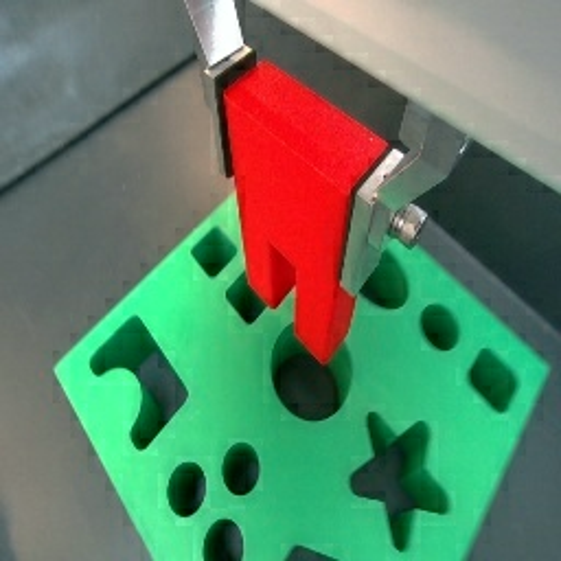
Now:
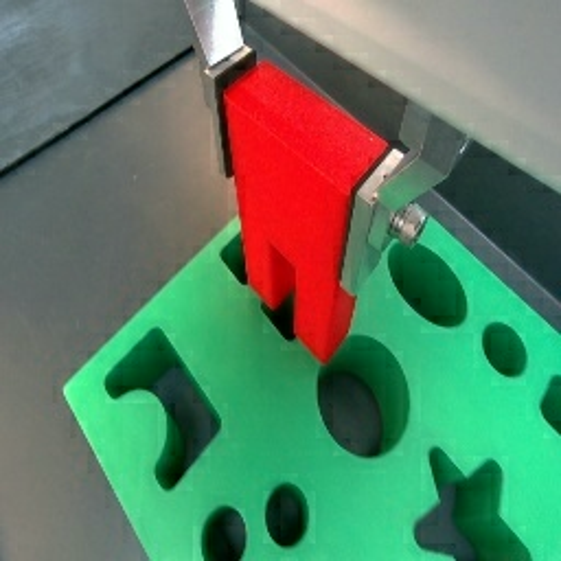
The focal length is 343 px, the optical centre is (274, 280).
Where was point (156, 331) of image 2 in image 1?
[135, 318]
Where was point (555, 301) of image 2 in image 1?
[504, 286]
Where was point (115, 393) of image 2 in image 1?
[98, 371]
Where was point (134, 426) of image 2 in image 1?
[114, 397]
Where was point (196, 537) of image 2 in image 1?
[163, 487]
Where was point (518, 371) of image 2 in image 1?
[451, 345]
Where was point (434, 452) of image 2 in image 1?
[372, 417]
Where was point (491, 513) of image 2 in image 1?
[421, 468]
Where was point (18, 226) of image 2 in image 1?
[20, 233]
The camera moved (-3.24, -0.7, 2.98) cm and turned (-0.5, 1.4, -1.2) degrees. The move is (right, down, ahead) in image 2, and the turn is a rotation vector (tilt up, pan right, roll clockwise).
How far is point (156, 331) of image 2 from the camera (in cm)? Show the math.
Same point in image 1: (135, 318)
Lens distortion: small, but non-square pixels can throw off triangulation
Estimated depth ≈ 20.8 cm
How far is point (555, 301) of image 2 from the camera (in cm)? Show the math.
Same point in image 1: (504, 286)
Lens distortion: small
Corrected for the turn = (504, 286) rotated by (0.5, -1.4, 1.2) degrees = (492, 288)
Disparity in x = 492 - 555 = -63 px
Pixels from centre = 492 - 274 = 218 px
Depth = (focal length × move right - pixels from centre × move ahead) / disparity = (343 × (-3.24) - 218 × 2.98) / (-63) = (-1111.32 - 649.64) / (-63) = -1760.96 / (-63) = 28.0 cm
